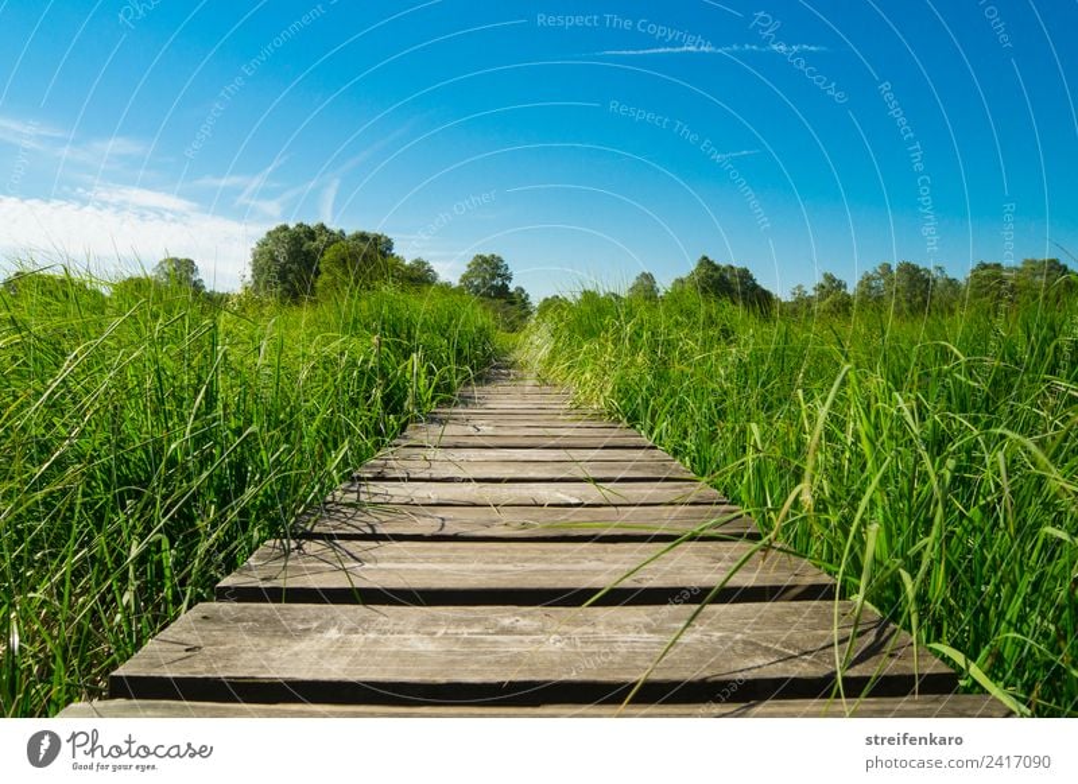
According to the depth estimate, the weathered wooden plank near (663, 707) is 80.7 cm from the camera.
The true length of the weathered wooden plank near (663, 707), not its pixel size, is 98.0 cm.
